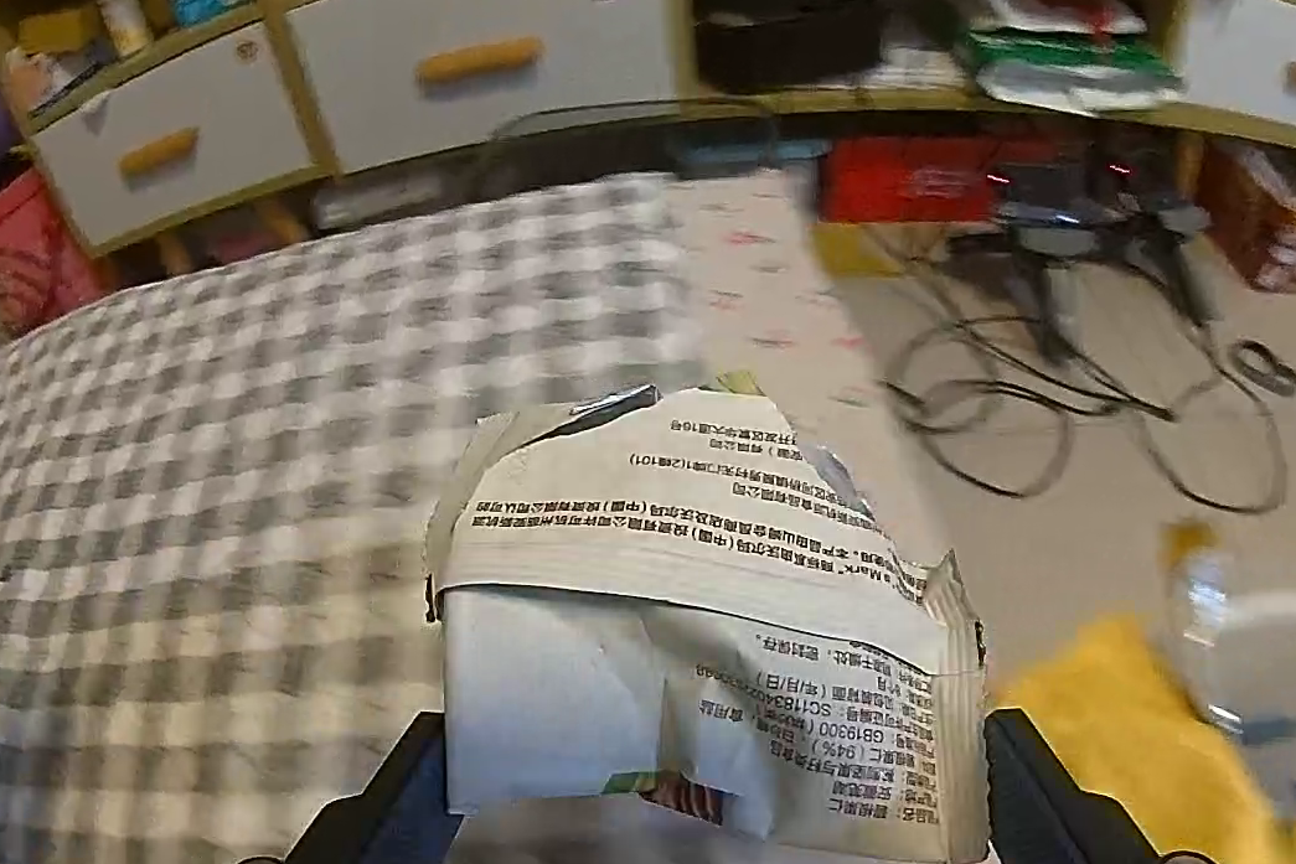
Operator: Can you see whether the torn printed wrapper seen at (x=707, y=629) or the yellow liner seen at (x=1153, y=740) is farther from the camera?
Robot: The yellow liner
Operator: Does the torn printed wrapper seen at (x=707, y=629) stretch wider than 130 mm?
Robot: No
